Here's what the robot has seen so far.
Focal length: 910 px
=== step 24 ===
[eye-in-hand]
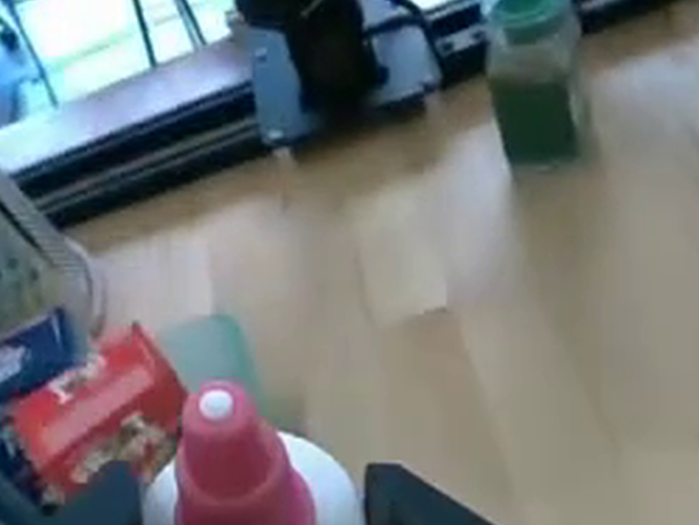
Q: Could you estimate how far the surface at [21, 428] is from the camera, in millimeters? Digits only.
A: 386
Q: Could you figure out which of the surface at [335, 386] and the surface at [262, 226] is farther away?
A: surface at [262, 226]
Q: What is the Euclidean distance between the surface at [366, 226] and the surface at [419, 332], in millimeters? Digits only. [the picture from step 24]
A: 98
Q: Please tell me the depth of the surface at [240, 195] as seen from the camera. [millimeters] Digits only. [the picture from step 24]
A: 658
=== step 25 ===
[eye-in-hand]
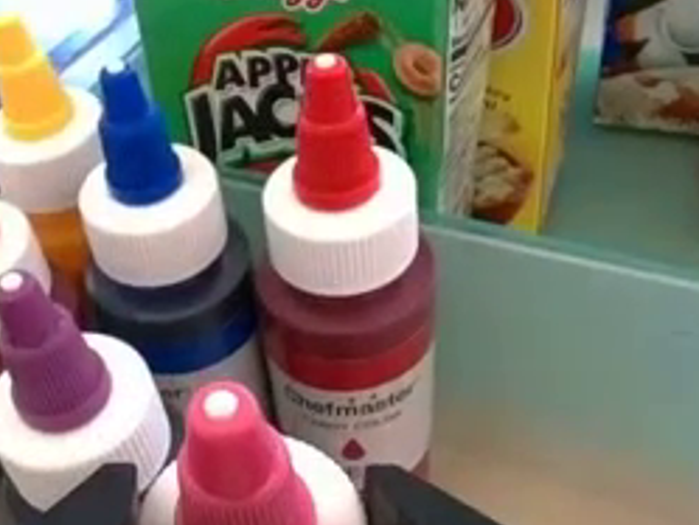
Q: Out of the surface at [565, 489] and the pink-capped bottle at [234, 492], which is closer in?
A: pink-capped bottle at [234, 492]
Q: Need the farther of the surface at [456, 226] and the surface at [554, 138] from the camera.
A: surface at [554, 138]
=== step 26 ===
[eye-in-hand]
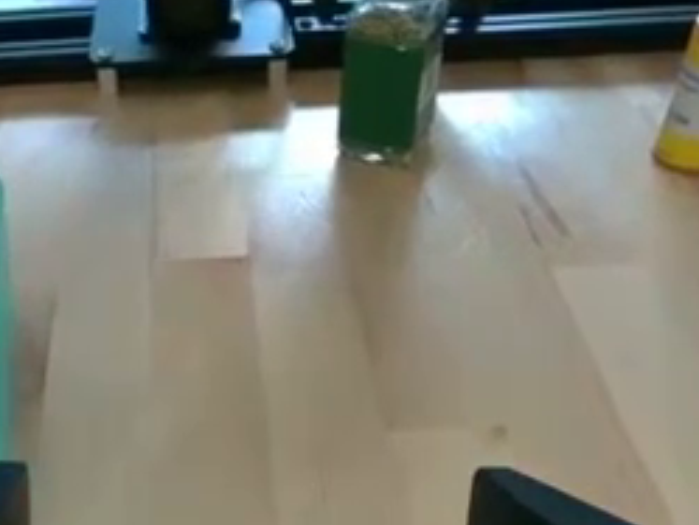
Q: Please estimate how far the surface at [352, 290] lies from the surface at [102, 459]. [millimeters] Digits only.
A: 149
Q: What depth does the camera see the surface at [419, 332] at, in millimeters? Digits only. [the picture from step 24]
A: 530
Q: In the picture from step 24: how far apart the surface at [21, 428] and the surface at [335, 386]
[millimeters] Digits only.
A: 191
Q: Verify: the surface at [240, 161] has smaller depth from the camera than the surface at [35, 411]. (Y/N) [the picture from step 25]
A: N.
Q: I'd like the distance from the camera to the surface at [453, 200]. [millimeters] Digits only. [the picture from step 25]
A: 239
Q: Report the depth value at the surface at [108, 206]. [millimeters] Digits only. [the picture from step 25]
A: 165
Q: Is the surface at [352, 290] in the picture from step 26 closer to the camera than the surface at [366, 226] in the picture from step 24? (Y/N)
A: Y.
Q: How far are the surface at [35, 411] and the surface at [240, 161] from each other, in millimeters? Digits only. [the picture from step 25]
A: 115
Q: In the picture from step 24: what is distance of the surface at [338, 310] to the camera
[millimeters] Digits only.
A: 556
